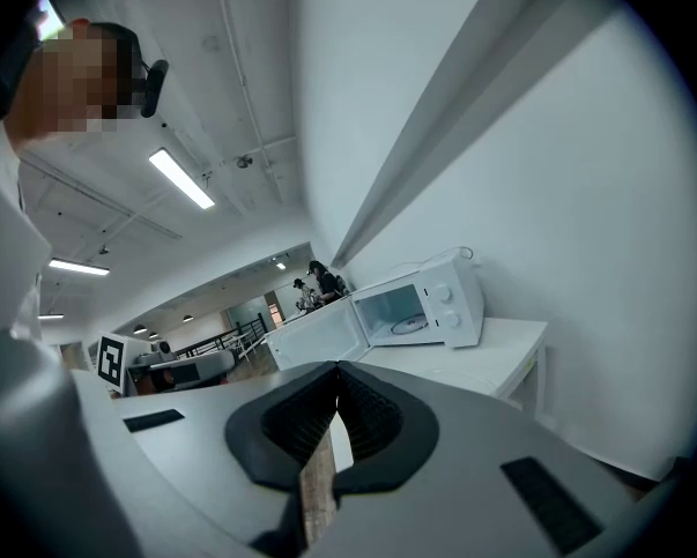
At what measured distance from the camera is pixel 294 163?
2369mm

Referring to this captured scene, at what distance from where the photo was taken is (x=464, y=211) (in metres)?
0.588

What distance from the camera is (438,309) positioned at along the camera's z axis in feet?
1.519

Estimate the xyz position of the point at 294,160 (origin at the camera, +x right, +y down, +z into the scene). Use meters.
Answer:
(-0.822, -1.834, 2.299)

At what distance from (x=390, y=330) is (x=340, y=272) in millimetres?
2538

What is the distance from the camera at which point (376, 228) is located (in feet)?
4.450

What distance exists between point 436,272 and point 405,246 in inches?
27.21

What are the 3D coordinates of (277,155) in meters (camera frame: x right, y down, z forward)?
(-0.989, -1.764, 2.060)

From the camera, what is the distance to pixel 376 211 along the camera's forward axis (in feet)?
4.070

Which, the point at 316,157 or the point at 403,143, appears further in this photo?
the point at 316,157

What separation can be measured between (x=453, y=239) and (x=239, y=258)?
3631 millimetres

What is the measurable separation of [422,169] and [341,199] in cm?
78.6

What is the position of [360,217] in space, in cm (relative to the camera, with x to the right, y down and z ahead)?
(9.1, -47.4, 130.4)

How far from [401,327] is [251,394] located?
2.379 ft

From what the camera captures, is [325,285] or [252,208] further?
[252,208]

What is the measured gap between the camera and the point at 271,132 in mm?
1647

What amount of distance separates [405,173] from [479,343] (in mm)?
807

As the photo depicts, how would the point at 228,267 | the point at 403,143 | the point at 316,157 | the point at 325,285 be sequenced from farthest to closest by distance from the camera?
the point at 228,267 > the point at 325,285 > the point at 316,157 > the point at 403,143

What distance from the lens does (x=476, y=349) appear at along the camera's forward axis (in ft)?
1.323

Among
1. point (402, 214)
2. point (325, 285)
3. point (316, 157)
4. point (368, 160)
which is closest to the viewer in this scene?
point (368, 160)

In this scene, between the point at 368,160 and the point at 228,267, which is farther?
the point at 228,267

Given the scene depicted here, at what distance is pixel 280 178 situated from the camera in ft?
8.486

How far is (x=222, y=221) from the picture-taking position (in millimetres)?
3080
